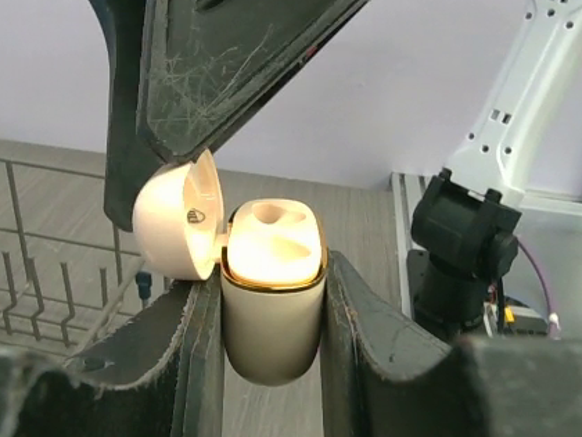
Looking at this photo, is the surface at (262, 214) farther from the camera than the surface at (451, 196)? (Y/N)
N
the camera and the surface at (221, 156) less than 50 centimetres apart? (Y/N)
N
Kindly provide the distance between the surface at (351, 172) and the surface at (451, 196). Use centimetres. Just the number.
36.1
